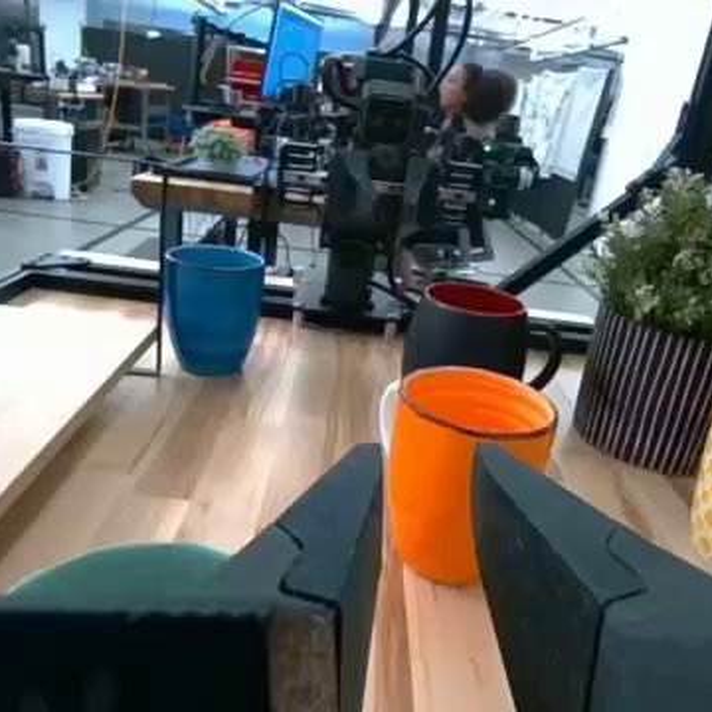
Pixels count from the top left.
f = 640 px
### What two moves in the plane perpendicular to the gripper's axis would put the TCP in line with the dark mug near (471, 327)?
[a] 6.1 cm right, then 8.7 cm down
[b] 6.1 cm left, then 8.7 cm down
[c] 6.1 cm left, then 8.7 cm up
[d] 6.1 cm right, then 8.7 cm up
[a] 6.1 cm right, then 8.7 cm down

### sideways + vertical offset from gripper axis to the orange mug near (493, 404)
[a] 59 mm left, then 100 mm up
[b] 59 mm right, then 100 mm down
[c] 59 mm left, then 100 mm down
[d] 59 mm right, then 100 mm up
[b] 59 mm right, then 100 mm down

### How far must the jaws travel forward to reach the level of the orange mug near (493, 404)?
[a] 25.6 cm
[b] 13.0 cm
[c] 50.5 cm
[a] 25.6 cm

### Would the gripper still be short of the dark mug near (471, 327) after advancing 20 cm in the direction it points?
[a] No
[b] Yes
[b] Yes

